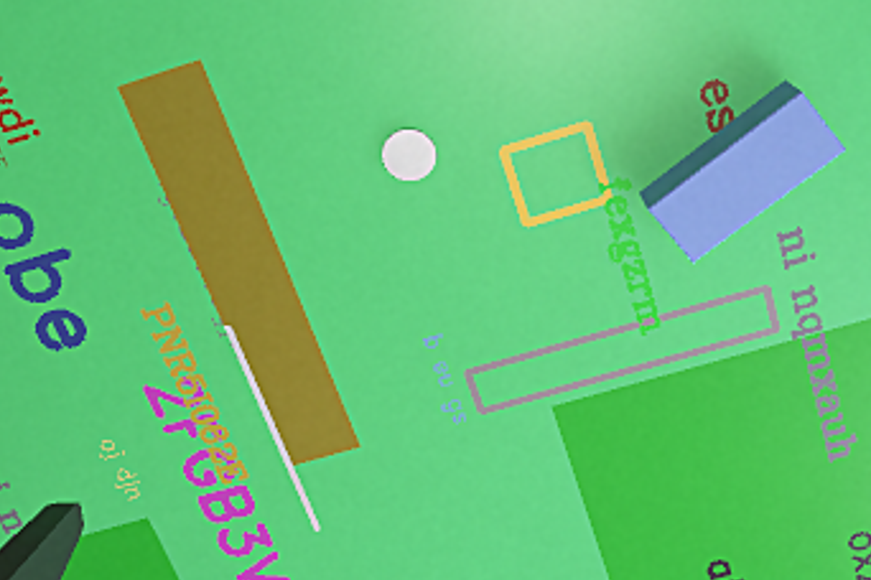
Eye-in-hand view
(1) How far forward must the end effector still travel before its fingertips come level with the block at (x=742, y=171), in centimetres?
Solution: approx. 26.3 cm
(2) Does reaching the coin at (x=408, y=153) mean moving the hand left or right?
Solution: left
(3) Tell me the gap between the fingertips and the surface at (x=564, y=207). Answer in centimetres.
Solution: approx. 29.3 cm
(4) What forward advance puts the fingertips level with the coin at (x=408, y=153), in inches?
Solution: approx. 11.1 in
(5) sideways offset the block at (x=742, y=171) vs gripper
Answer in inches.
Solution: 4.3 in right
